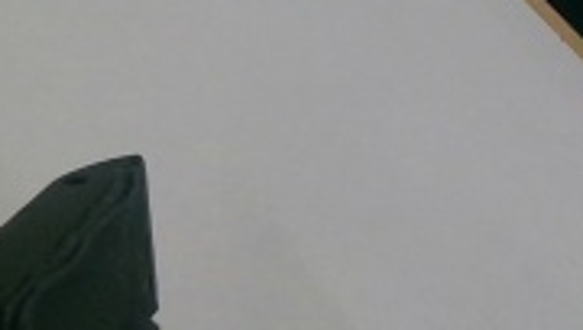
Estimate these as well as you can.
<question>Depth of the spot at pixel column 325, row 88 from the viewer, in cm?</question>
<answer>Approximately 27.5 centimeters.</answer>
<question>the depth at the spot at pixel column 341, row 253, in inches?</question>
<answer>8.7 inches.</answer>
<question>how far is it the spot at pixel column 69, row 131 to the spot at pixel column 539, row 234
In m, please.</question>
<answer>They're about 0.187 meters apart.</answer>
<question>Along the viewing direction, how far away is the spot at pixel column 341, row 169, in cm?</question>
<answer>It's about 24.8 centimeters away.</answer>
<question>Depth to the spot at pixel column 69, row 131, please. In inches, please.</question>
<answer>That's 7.9 inches.</answer>
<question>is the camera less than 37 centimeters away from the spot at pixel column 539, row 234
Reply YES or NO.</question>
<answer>YES.</answer>
